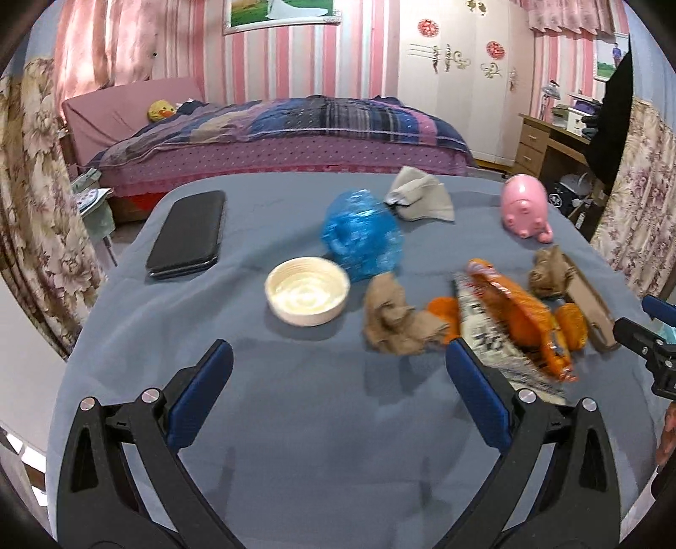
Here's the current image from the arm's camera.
If I'm looking through this camera, how far away is the crumpled brown paper at [392, 322]? Report lengths in m. Round it. Number only. 0.15
Can you estimate how wide the white bowl at [307, 290] actually is? Report lengths in m. Round it. Number only. 0.06
Which object lies further away from the lens, the orange snack bag at [519, 321] or the blue plastic bag at [363, 234]? blue plastic bag
between the blue-grey table at [321, 443] and the black phone at [188, 234] which is further from camera black phone
distance from camera to the bed at [287, 135]? Report lengths in m. Round it. Number only. 1.00
